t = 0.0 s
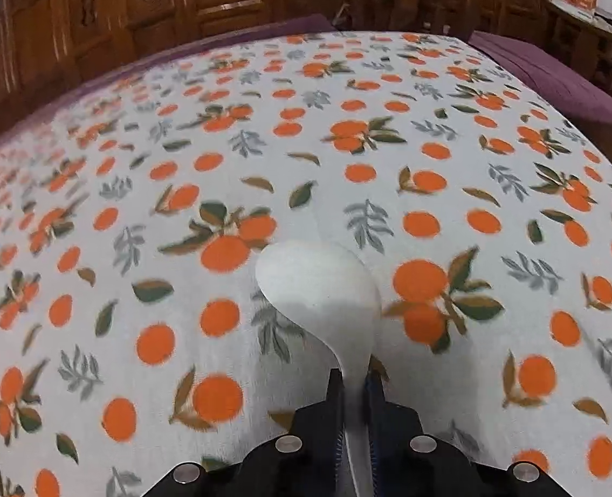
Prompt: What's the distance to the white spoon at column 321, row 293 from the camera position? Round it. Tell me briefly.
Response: About 11 centimetres from the camera.

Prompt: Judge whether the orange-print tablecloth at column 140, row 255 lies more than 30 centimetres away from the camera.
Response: no

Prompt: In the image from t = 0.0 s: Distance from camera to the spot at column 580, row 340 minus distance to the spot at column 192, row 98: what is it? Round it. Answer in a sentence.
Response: That's about -18 centimetres.

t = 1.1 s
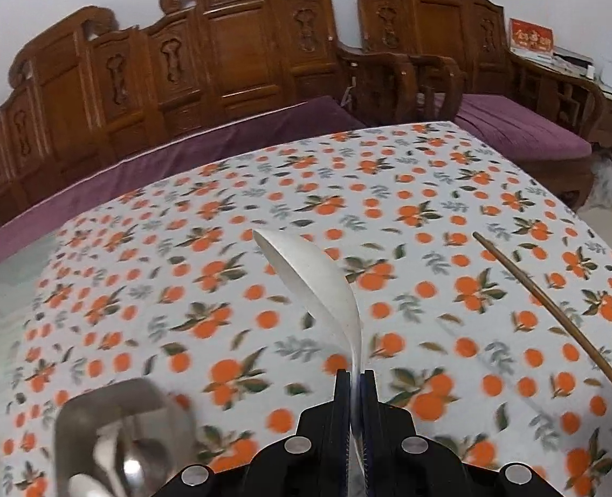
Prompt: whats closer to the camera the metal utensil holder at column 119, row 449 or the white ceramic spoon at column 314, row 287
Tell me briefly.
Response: The white ceramic spoon, it seems.

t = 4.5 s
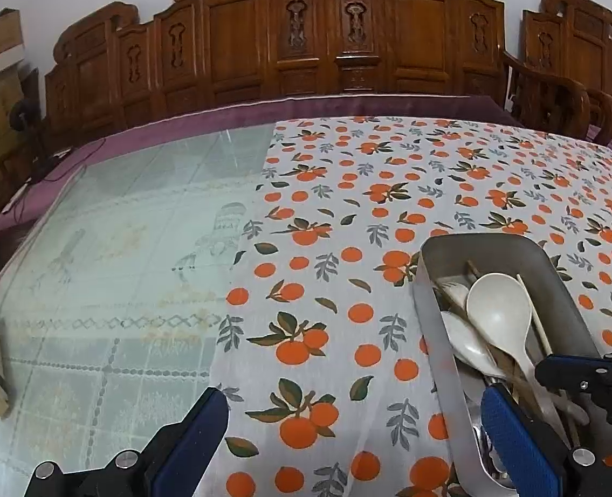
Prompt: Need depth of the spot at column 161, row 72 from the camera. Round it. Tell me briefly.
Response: Approximately 118 centimetres.

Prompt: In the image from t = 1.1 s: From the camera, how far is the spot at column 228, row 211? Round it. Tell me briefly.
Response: 46 centimetres, roughly.

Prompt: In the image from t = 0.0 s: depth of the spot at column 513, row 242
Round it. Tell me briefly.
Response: Maybe 16 centimetres.

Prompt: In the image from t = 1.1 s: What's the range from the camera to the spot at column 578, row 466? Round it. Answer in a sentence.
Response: It's roughly 15 centimetres from the lens.

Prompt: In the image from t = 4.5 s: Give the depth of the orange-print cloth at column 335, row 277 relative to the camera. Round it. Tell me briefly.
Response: Close to 32 centimetres.

